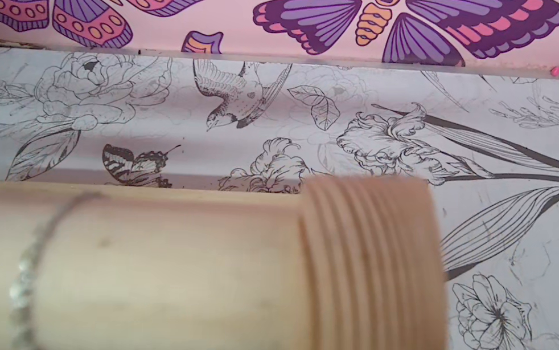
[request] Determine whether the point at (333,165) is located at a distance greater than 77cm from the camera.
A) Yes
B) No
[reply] B)
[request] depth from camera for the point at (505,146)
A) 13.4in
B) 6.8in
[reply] A)
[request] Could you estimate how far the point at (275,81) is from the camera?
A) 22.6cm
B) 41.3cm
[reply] B)
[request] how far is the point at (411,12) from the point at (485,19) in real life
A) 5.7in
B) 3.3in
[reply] B)
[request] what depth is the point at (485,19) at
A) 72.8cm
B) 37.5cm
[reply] B)
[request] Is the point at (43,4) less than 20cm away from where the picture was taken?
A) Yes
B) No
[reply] B)
